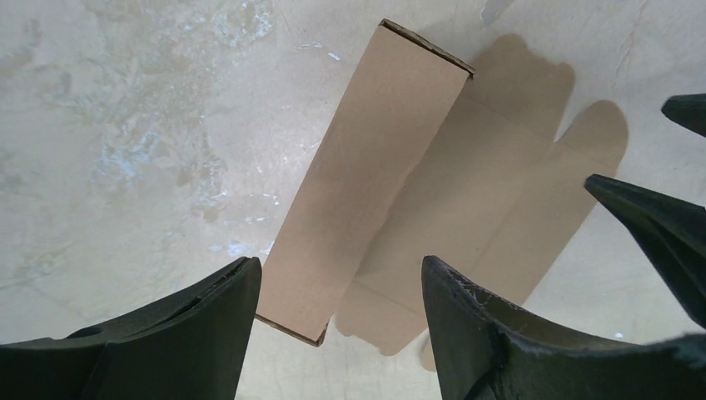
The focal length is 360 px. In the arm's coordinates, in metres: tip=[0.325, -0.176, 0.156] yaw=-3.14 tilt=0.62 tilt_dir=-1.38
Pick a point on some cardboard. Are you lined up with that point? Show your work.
Cardboard: pixel (408, 79)
Where the gripper would land if lowered straight down: (355, 230)
Offset right in the picture ≈ 0.026 m
Offset up in the picture ≈ 0.078 m
Picture right, in the arm's axes = (cos(yaw), sin(yaw)) = (cos(-3.14), sin(-3.14)) = (-1.000, -0.002)
Picture up, in the arm's axes = (-sin(yaw), cos(yaw)) = (0.002, -1.000)
Move = offset right × picture right + offset up × picture up = 0.026 × (-1.000, -0.002) + 0.078 × (0.002, -1.000) = (-0.026, -0.078) m
New position = tip + move = (0.325, -0.176) + (-0.026, -0.078) = (0.299, -0.254) m
Distance to move = √((-0.026)² + (-0.078)²) = 0.082 m
Lined up (within 0.02 m)? 0.082 ≥ 0.02, so no
